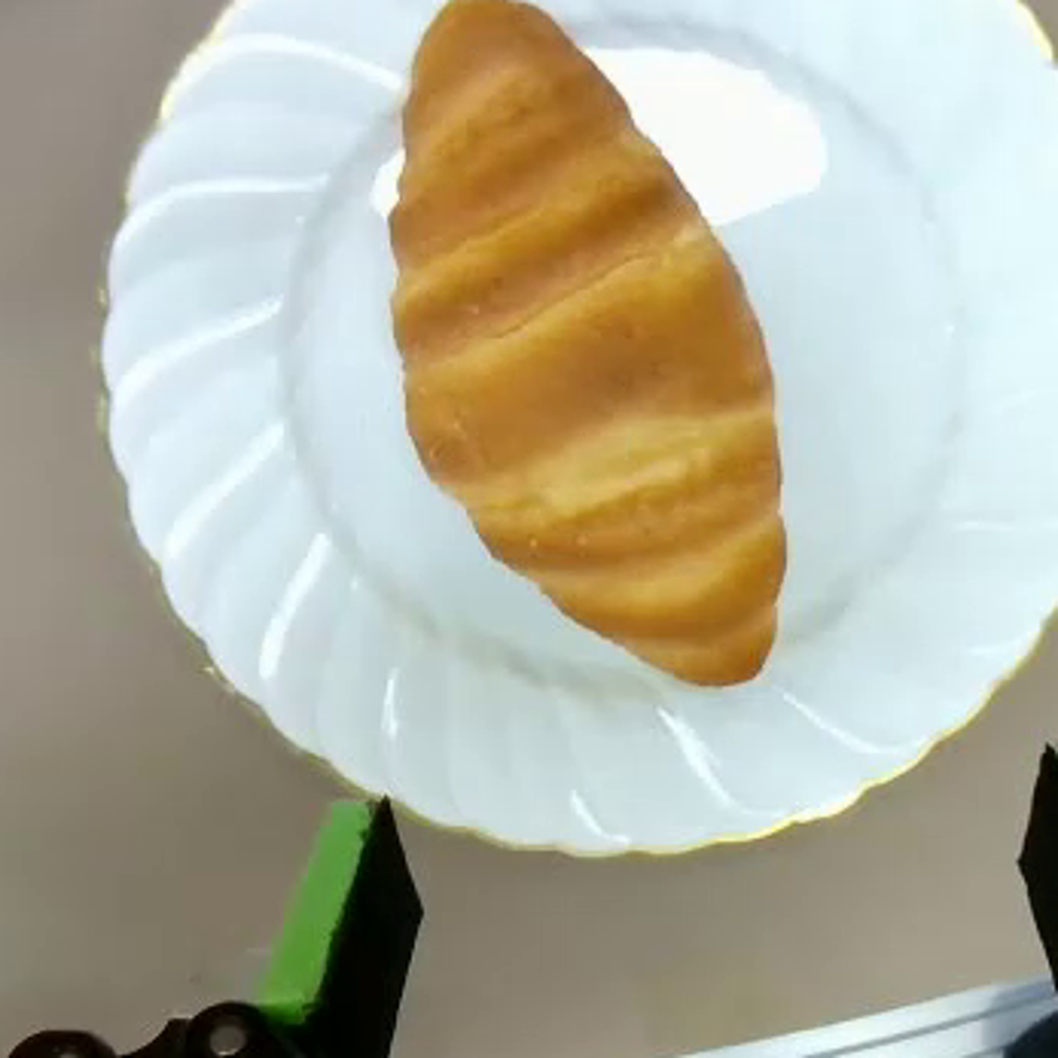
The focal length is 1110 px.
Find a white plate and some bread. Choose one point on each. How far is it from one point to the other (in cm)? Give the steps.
White plate: at (864, 111), depth ≈ 21.4 cm
Bread: at (580, 346), depth ≈ 18.8 cm
Difference in the image plane ≈ 7.8 cm
Depth difference = 21.4 - 18.8 = 2.6 cm
Straight-line distance = √(difference in the image plane² + depth difference²) = √(7.8² + 2.6²) = 8.2 cm
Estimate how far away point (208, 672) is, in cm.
25.0
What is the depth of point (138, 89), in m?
0.210
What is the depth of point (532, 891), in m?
0.276
